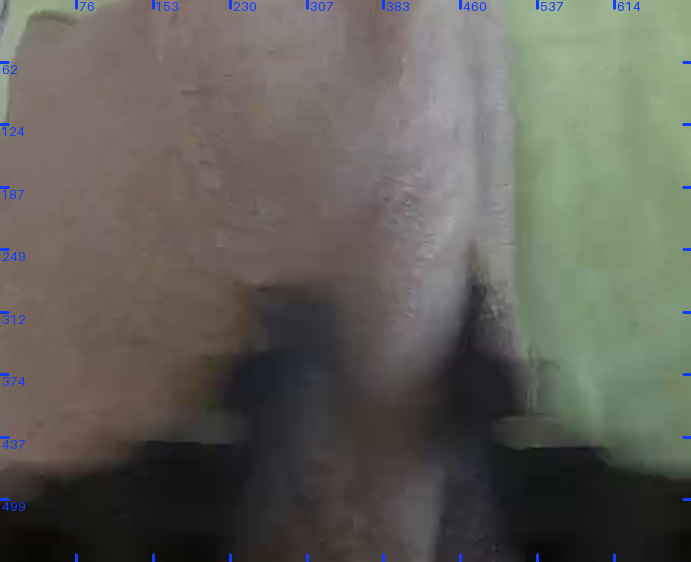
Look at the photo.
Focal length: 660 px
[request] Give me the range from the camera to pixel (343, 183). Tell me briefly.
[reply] Roughly 11.9 centimeters.
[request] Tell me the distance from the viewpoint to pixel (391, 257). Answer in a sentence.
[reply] It's roughly 11.2 centimeters from the lens.
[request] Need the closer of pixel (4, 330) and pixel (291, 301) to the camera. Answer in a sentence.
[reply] Pixel (291, 301) is in front.
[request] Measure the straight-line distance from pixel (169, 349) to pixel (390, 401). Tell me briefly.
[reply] Approximately 4.9 centimeters.
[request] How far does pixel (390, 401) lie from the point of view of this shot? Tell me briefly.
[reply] 10.6 centimeters or so.
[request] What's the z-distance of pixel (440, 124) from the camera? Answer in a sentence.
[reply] I'd estimate 11.3 centimeters.
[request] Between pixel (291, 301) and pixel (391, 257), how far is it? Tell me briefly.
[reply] Roughly 2.0 centimeters.
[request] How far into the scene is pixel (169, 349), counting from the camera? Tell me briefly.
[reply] 13.0 centimeters from the camera.
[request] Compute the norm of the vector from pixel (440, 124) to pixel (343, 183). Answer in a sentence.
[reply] I get 2.1 centimeters.
